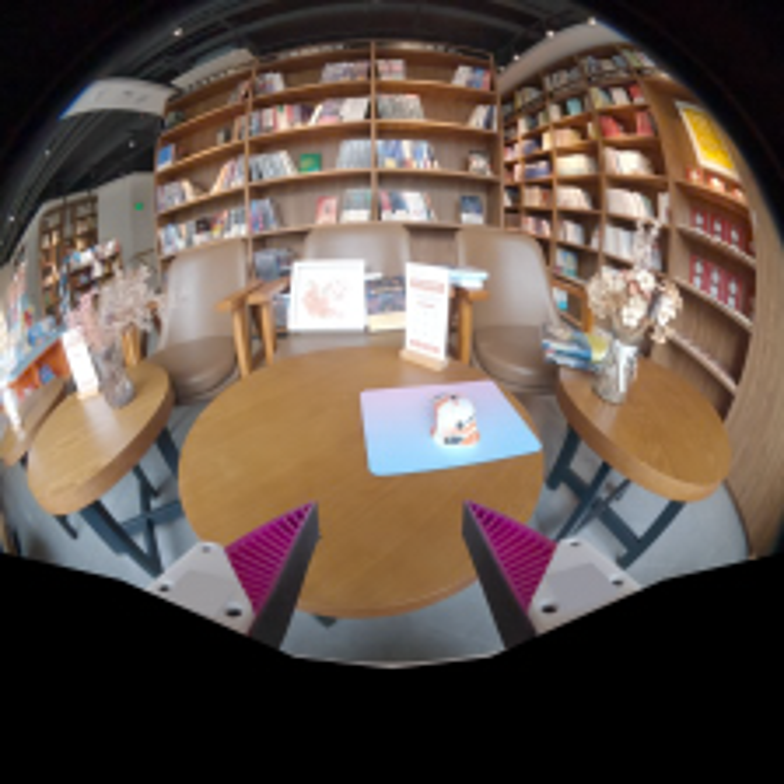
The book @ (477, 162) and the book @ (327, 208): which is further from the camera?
book @ (327, 208)
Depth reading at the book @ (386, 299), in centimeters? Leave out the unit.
110
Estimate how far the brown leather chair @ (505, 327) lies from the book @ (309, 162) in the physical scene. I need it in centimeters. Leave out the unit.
174
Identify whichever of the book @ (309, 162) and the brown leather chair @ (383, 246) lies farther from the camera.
book
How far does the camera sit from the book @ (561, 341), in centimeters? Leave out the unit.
68
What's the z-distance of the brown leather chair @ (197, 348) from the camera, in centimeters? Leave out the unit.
102
